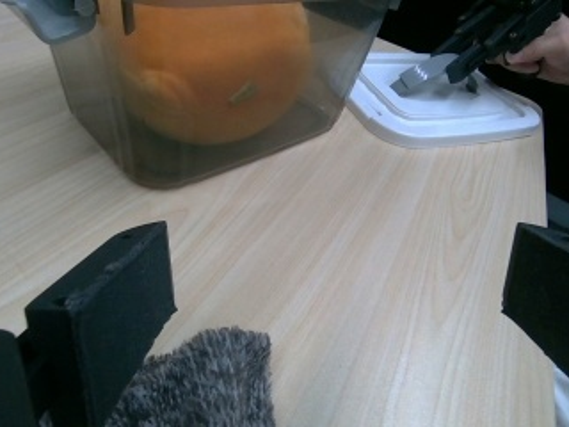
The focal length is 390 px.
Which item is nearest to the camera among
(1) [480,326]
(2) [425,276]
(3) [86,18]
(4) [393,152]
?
(3) [86,18]

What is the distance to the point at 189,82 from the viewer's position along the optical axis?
0.205 metres

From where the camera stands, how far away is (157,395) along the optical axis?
14.5 centimetres

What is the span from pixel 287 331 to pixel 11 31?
0.381 meters

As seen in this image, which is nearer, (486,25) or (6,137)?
(6,137)

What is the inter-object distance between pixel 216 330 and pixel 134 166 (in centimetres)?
12.4

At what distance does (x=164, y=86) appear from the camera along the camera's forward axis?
0.653 ft

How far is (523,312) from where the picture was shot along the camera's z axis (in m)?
0.086

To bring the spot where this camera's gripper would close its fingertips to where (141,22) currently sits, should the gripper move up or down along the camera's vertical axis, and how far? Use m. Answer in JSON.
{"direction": "up", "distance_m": 0.090}

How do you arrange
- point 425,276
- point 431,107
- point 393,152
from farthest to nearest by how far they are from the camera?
point 431,107
point 393,152
point 425,276

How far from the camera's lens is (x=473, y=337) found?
0.217 meters

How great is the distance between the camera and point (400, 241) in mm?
263

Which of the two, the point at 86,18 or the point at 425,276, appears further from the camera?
the point at 425,276

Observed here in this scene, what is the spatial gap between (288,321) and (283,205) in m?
0.089

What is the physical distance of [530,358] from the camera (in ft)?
0.698

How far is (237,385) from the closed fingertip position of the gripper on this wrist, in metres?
0.075

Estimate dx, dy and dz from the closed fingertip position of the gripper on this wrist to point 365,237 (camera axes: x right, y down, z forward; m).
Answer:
(0.040, 0.009, 0.146)

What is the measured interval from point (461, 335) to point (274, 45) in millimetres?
200

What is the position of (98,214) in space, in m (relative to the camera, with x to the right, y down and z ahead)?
(-0.109, 0.000, 0.232)

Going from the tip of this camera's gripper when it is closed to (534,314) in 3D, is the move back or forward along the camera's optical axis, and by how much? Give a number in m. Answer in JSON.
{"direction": "back", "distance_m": 0.030}

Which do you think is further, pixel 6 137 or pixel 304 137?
pixel 304 137

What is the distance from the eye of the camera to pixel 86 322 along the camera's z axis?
6.2 cm

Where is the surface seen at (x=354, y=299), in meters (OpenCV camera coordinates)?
(0.041, 0.050, 0.221)

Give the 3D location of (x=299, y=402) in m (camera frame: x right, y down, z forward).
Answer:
(0.007, 0.086, 0.175)

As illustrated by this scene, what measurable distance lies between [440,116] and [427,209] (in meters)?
0.137

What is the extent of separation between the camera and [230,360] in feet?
0.508

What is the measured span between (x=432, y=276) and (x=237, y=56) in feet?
0.587
